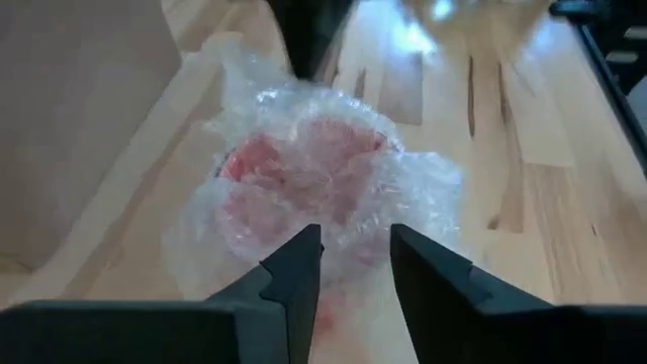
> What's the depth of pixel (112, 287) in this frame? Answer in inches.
9.0
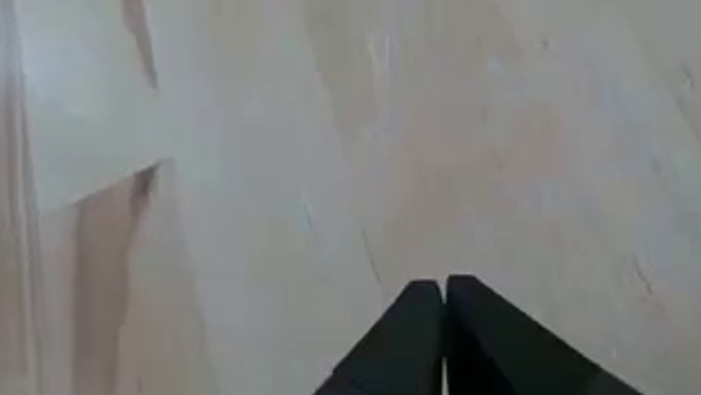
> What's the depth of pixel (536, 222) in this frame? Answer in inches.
5.6
